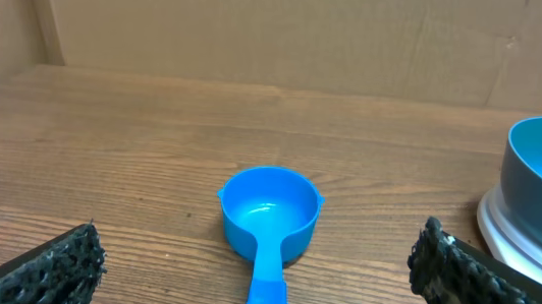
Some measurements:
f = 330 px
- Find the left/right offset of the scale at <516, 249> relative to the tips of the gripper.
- right 21.4 centimetres
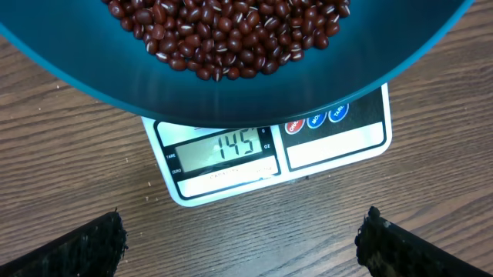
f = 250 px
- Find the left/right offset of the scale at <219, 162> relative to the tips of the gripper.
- left 1.7 centimetres
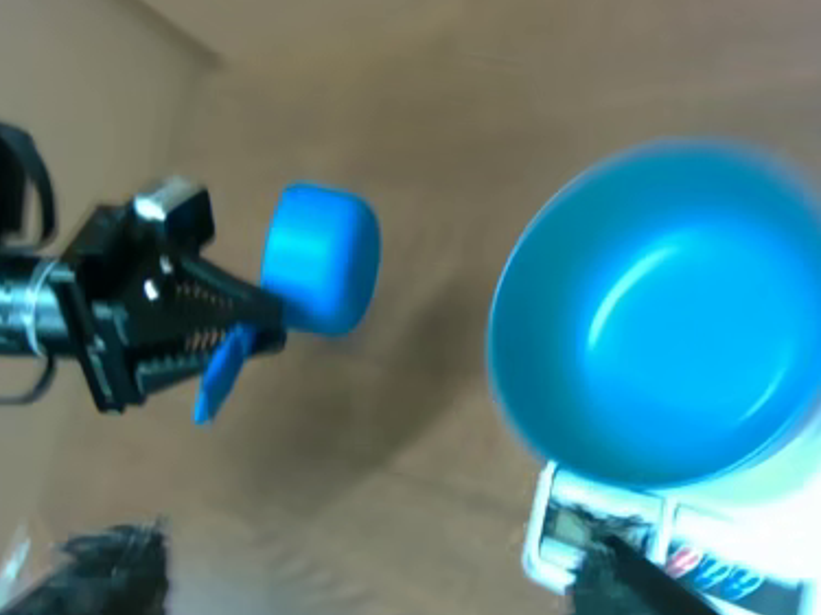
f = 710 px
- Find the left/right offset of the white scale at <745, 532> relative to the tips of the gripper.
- right 17.6 centimetres
